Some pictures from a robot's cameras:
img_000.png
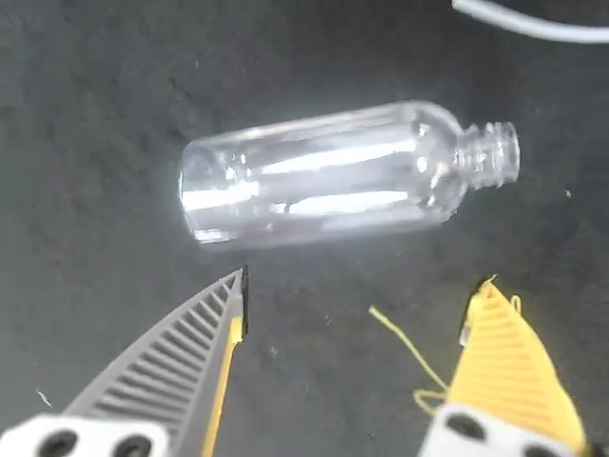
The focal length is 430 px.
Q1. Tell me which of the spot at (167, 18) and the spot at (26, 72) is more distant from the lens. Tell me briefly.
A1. That would be the spot at (26, 72).

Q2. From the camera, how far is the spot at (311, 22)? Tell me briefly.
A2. It's about 16.7 centimeters away.

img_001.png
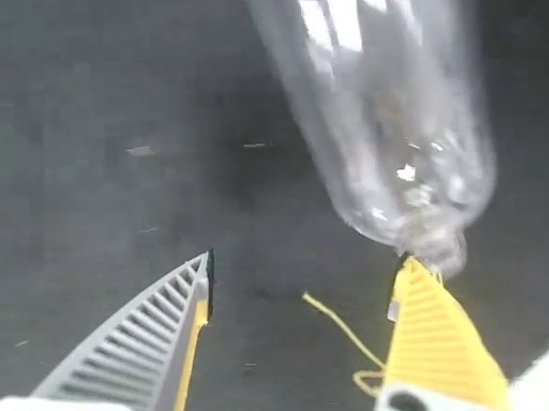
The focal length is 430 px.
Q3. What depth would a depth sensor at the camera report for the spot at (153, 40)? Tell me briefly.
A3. It's 12.3 centimeters away.

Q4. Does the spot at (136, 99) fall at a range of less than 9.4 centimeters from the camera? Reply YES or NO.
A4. NO.

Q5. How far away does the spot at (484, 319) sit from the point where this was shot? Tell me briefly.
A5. Its depth is about 16.7 centimeters.

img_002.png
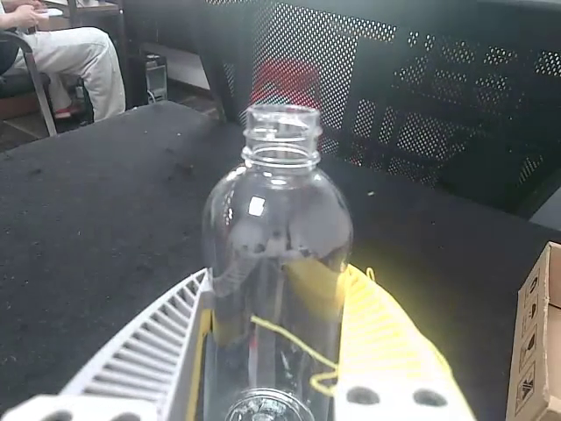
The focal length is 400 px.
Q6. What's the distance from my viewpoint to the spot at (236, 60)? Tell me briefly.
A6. About 50.4 centimeters from the camera.

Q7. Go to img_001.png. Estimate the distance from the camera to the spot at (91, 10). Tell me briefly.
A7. The depth is 11.9 centimeters.

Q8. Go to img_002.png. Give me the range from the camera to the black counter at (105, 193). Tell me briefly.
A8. Depth: 37.9 centimeters.

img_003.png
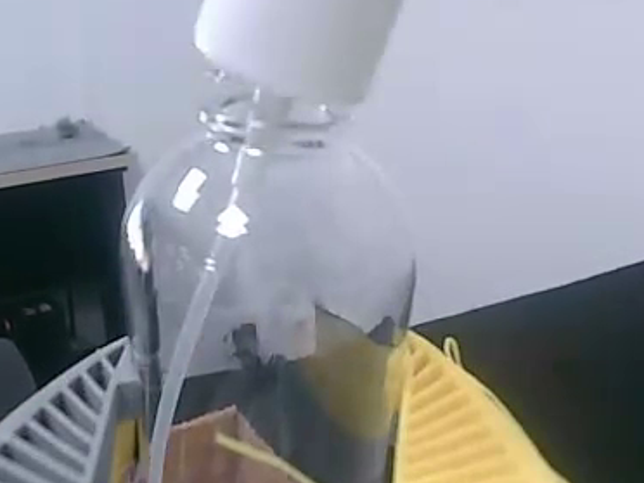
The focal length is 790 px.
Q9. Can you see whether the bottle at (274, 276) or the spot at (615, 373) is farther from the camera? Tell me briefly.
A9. Farther: the spot at (615, 373)

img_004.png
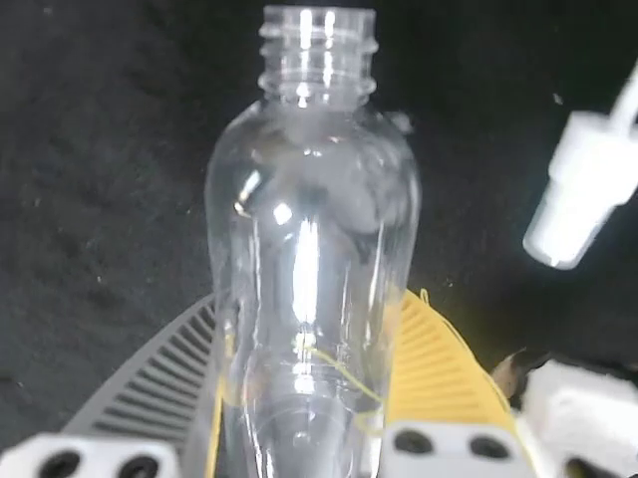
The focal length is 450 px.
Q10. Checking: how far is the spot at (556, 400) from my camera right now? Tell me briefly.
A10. It's 17.4 centimeters away.

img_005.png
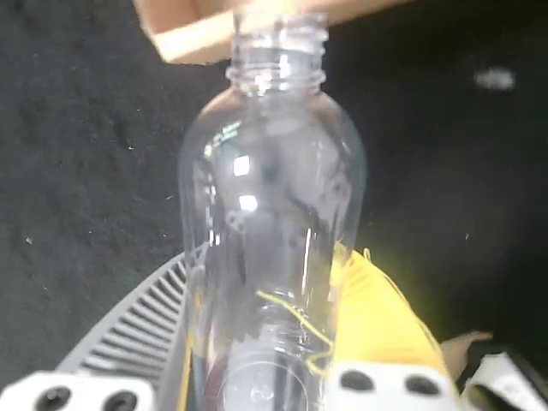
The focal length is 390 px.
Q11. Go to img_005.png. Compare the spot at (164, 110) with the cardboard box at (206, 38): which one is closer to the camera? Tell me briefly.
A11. It's the cardboard box at (206, 38).

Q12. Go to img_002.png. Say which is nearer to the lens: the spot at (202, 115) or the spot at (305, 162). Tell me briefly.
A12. The spot at (305, 162), it seems.

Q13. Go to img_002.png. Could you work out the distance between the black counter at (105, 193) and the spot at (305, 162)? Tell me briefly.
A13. It's about 32.8 centimeters.

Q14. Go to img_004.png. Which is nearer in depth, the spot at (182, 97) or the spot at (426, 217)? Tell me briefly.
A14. The spot at (182, 97), I think.

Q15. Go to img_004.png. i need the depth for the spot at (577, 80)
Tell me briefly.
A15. That's 13.4 centimeters.

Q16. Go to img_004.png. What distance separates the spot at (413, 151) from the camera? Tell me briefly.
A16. That's 14.1 centimeters.

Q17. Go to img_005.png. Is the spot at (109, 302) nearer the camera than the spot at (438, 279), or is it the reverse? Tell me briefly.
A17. The spot at (438, 279) is closer to the camera.

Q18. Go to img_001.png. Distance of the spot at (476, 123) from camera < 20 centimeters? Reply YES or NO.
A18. YES.

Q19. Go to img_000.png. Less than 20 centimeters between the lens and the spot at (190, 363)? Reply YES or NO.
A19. YES.

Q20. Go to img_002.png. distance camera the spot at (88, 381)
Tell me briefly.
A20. Roughly 7.8 centimeters from the viewpoint.

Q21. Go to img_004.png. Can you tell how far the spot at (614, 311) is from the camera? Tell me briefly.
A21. About 17.7 centimeters from the camera.

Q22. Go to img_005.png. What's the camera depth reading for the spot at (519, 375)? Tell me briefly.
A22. Depth: 17.8 centimeters.

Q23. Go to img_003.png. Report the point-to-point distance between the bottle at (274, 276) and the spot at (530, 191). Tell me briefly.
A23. Estimated: 70.8 centimeters.

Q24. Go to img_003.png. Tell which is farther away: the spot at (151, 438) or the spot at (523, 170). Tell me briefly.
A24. The spot at (523, 170) is deeper.

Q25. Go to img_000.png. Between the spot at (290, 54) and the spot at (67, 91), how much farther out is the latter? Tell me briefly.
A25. Roughly 3.6 centimeters farther from the camera.

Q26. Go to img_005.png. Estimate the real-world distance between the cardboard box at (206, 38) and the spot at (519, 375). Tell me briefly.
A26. approx 19.5 centimeters

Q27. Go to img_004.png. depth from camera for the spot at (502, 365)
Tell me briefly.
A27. I'd estimate 18.7 centimeters.

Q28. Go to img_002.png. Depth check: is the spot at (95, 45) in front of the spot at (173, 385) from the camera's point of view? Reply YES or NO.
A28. NO.

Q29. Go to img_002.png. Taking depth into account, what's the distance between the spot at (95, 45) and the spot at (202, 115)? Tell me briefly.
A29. Around 113.6 centimeters.

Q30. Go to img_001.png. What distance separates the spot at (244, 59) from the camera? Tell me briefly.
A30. Roughly 12.6 centimeters from the viewpoint.

